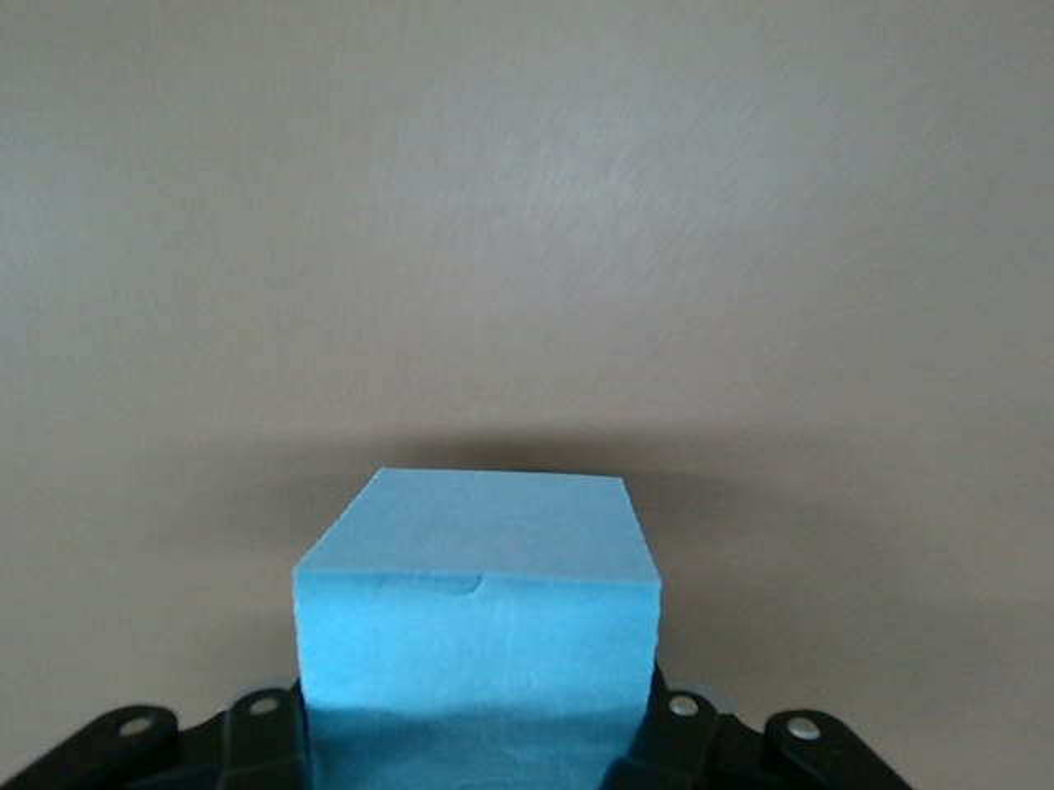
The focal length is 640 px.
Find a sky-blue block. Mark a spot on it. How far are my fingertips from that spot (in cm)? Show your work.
Where the fingertips would meet: pixel (492, 643), depth ~ 16.4 cm
Sky-blue block: pixel (478, 608), depth ~ 10.7 cm
Forward = object depth - fingertip depth = 10.7 - 16.4 = -5.7 cm
Right of the fingertips ~ 0.1 cm
Down from the fingertips ~ -2.8 cm
Straight-line distance = sqrt(forward**2 + right**2 + down**2) = sqrt((-5.7)**2 + 0.1**2 + (-2.8)**2) = 6.4 cm
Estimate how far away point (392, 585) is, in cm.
10.6
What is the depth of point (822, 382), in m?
0.170
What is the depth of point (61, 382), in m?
0.178
